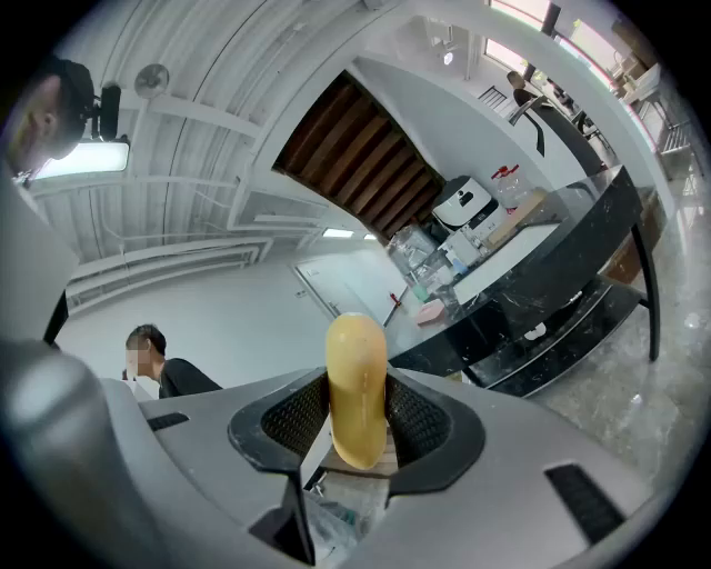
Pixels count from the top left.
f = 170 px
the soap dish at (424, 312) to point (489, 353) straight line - 25 cm.
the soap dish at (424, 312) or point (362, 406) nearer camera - Point (362, 406).
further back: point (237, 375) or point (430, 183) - Point (430, 183).
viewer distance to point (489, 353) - 38 cm.
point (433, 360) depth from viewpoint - 45 cm.
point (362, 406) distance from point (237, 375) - 187 cm.
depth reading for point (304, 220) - 248 cm.
